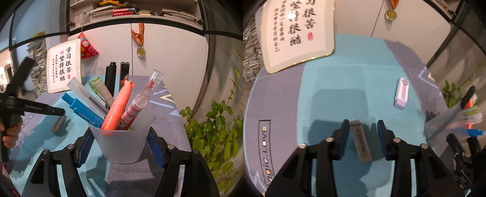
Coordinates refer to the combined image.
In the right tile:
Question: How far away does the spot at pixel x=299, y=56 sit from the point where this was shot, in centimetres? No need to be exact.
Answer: 16 cm or so.

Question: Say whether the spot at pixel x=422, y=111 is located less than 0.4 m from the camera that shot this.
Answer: yes

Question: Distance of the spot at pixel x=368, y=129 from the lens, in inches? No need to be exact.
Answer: 5 in from the camera.

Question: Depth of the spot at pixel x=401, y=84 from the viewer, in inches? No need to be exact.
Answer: The spot at pixel x=401, y=84 sits about 7 in away.

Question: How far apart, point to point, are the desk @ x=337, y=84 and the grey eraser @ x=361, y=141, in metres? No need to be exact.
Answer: It comes to 0.11 m.

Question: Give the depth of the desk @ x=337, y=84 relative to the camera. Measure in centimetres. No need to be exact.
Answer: 16 cm.

